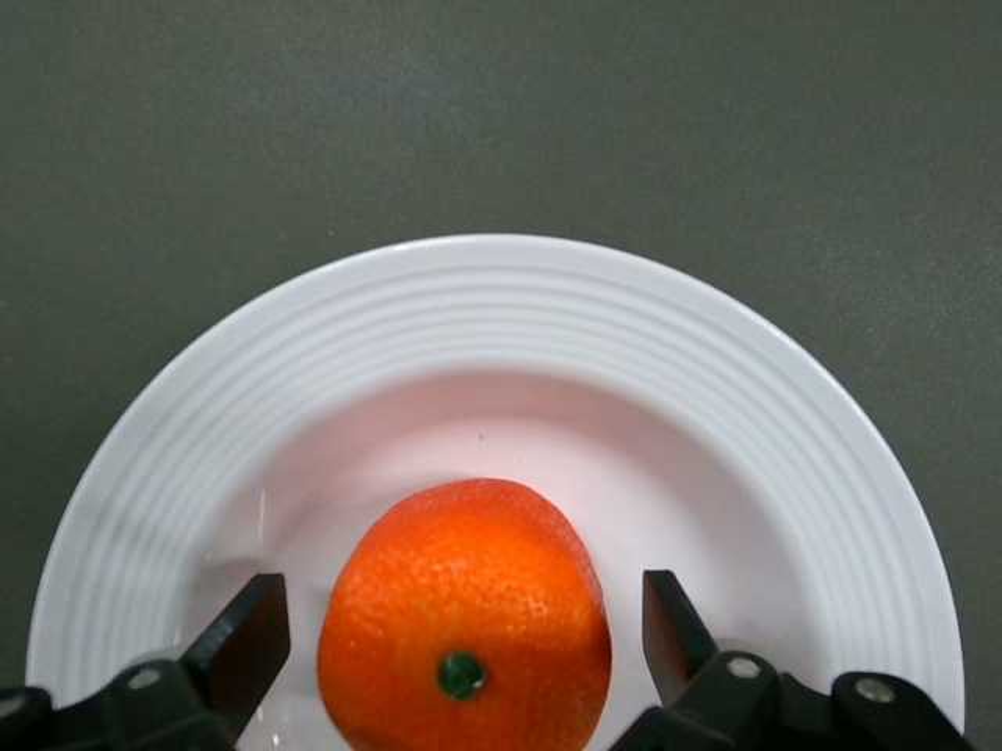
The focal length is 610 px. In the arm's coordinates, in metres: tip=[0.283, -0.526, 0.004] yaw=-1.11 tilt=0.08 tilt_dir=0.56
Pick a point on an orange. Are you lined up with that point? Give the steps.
Orange: pixel (464, 637)
Spot straight below the gripper: (467, 611)
Gap right in the image: about 0.003 m
Gap up in the image: about 0.012 m (measured in the arm's xy plane; from this camera angle, the point appears below the landing spot)
Image right, in the arm's axes = (cos(yaw), sin(yaw)) = (cos(-1.11), sin(-1.11)) = (0.445, -0.896)
Image up, in the arm's axes = (-sin(yaw), cos(yaw)) = (0.896, 0.445)
Move = gap right * image right + gap up * image up = 0.003 * (0.445, -0.896) + 0.012 * (0.896, 0.445) = (0.012, 0.003) m
Goal = tip + move = (0.283, -0.526) + (0.012, 0.003) = (0.295, -0.523) m
Length of the move = sqrt(0.012^2 + 0.003^2) = 0.012 m
Lined up (within 0.02 m)? 0.012 < 0.02, so yes
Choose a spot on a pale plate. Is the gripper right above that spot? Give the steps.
Pale plate: pixel (580, 371)
Spot straight below the gripper: (467, 611)
Gap right in the image: about 0.031 m
Gap up in the image: about 0.064 m
Image right, in the arm's axes = (cos(yaw), sin(yaw)) = (cos(-1.11), sin(-1.11)) = (0.445, -0.896)
Image up, in the arm's axes = (-sin(yaw), cos(yaw)) = (0.896, 0.445)
Move = gap right * image right + gap up * image up = 0.031 * (0.445, -0.896) + 0.064 * (0.896, 0.445) = (0.071, 0.001) m
Goal = tip + move = (0.283, -0.526) + (0.071, 0.001) = (0.354, -0.525) m
Length of the move = sqrt(0.071^2 + 0.001^2) = 0.071 m
Lined up (within 0.02 m)? 0.071 >= 0.02, so no
